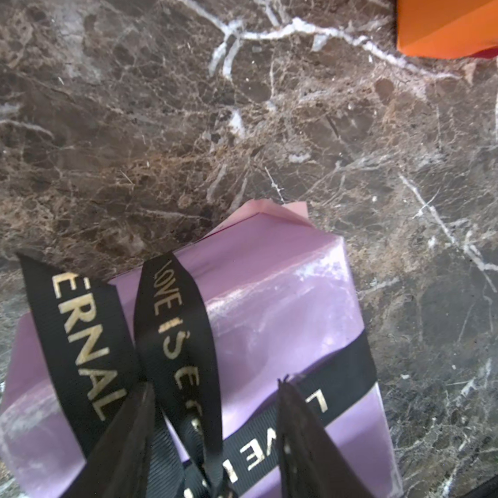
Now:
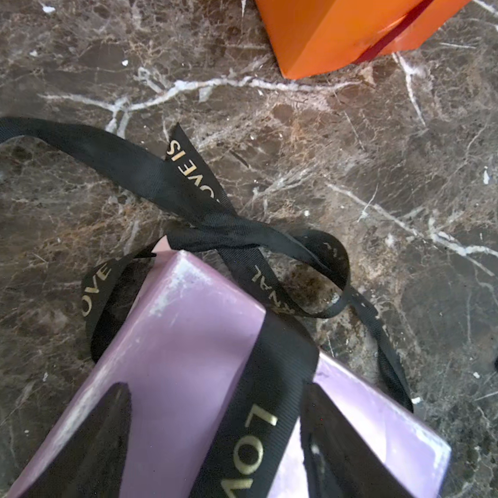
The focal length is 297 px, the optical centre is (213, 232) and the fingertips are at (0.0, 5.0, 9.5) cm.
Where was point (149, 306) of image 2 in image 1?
[295, 267]
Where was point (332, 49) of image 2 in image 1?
[461, 39]
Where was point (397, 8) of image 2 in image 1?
out of view
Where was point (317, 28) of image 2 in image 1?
[466, 13]
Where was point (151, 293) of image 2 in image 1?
[299, 256]
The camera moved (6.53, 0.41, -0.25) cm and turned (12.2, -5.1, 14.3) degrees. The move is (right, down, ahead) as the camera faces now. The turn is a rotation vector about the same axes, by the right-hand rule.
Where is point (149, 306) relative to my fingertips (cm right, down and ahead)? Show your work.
In image 1: (295, 267)
Lens distortion: small
Without the rotation = (295, 267) rotated by (-12.2, 5.1, -14.3) degrees = (343, 308)
Parallax in x = 343 - 149 = 194 px
Pixels from centre = 343 - 213 = 130 px
Depth = (focal length * move right - pixels from centre * move ahead) / parallax = (297 * 6.53 - 130 * (-0.25)) / 194 = (1939.41 - (-32.5)) / 194 = 1971.91 / 194 = 10.2 cm
Right of the camera = (x - centre x) * depth / focal length = (149 - 213) * 10.2 / 297 = -2.2 cm
Down from the camera = (y - centre y) * depth / focal length = (306 - 232) * 10.2 / 297 = 2.5 cm
From the fingertips = (right, down, depth) - fingertips = (-2.2, 2.5, 10.2) - (0.0, 5.0, 9.5) = (-2.2, -2.5, 0.7) cm
If I closed now, would that point be between the fingertips? no
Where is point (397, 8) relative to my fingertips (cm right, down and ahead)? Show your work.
In image 1: out of view, so can't triangulate
Estimated depth: about 16.9 cm
Right of the camera: about 10.5 cm
Down from the camera: about -12.0 cm
From the fingertips = (right, down, depth) - fingertips = (10.5, -12.0, 16.9) - (0.0, 5.0, 9.5) = (10.5, -17.0, 7.4) cm
If I closed now, would that point be between the fingertips? no
